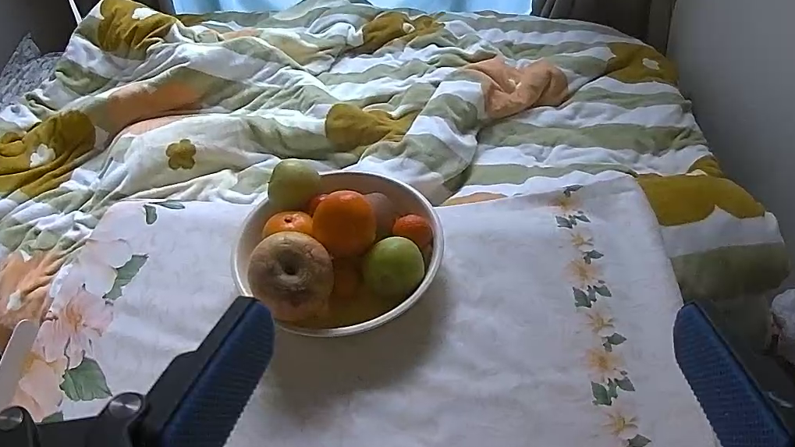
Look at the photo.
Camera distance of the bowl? Approximately 15.7 inches.
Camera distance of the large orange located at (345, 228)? Approximately 15.5 inches.
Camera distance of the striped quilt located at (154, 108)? Approximately 35.3 inches.
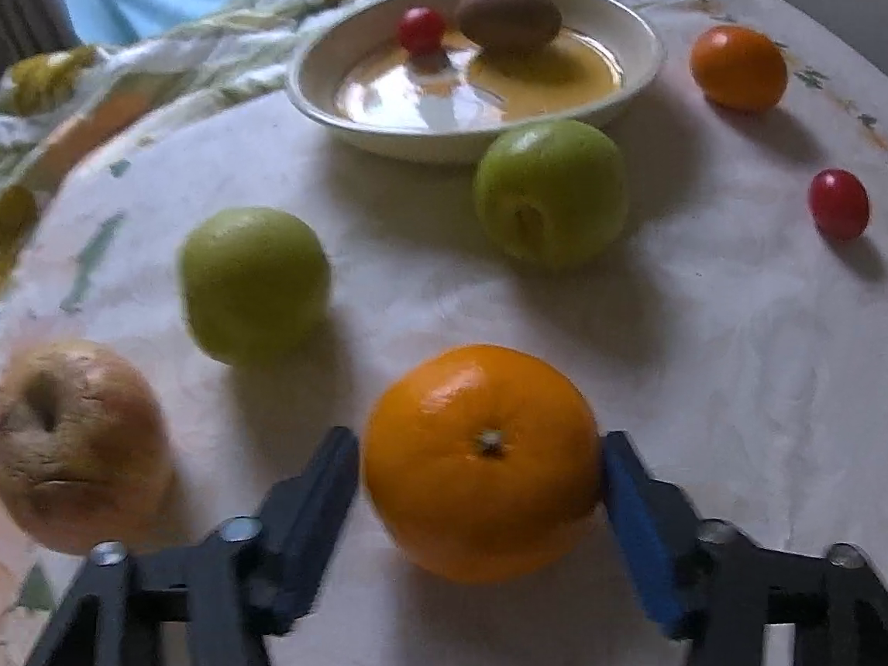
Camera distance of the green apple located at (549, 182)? Approximately 5.5 inches.
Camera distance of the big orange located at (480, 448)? Approximately 3.7 inches.
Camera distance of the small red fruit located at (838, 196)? Approximately 6.2 inches.
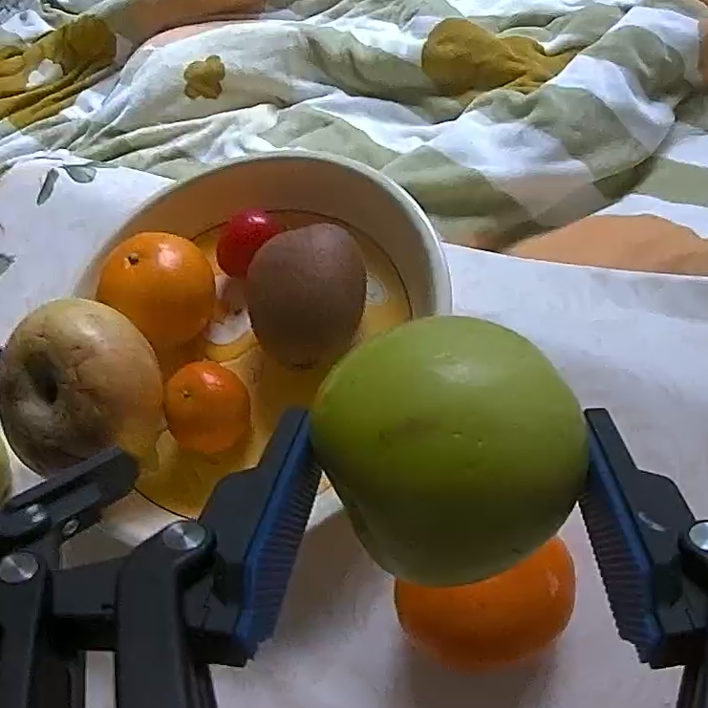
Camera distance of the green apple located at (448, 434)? Approximately 3.5 inches.
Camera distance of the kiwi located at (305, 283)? Approximately 8.9 inches.
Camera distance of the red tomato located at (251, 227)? Approximately 10.6 inches.
